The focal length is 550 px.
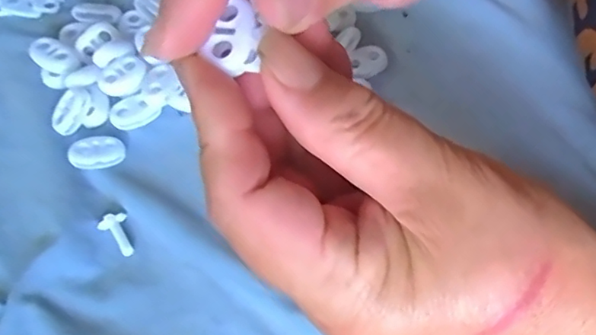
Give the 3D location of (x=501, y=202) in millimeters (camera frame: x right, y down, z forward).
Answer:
(52, 9, 135)

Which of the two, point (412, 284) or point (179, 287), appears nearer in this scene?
point (412, 284)

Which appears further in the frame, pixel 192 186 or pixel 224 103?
pixel 192 186

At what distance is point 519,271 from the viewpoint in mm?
131

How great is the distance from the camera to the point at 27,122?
0.282 metres

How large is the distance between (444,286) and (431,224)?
0.62 inches

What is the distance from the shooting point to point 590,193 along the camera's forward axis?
0.754ft

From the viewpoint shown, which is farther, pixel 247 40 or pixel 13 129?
pixel 13 129

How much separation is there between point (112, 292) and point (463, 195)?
161 mm

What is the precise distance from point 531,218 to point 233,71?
8.7 cm

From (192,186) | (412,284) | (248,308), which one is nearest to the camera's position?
(412,284)

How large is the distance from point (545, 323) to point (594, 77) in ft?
0.415

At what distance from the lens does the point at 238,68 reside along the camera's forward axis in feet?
0.497

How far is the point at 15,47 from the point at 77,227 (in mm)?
106

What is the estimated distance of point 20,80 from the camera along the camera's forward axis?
0.293 meters

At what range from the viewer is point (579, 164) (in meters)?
0.237

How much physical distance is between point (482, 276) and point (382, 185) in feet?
0.112

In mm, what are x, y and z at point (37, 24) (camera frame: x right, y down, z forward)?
(-125, -69, 310)

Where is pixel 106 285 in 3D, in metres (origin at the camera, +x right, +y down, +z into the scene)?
(-0.077, 0.049, 0.241)

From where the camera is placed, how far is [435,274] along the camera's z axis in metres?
0.130

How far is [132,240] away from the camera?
0.821 ft

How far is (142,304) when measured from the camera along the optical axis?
234 millimetres

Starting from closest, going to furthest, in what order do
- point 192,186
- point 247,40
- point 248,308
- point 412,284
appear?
point 412,284 < point 247,40 < point 248,308 < point 192,186
